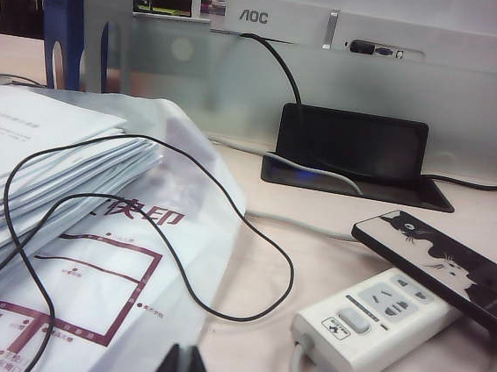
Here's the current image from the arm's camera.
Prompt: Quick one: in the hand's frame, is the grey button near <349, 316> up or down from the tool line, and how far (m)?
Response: down: 0.14 meters

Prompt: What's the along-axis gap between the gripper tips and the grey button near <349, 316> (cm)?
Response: about 15 centimeters

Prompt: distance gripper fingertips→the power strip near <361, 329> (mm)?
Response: about 223 millimeters

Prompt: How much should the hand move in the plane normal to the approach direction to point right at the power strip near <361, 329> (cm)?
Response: right: 11 centimeters; down: 14 centimeters

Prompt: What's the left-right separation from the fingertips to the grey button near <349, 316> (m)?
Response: right: 0.10 meters

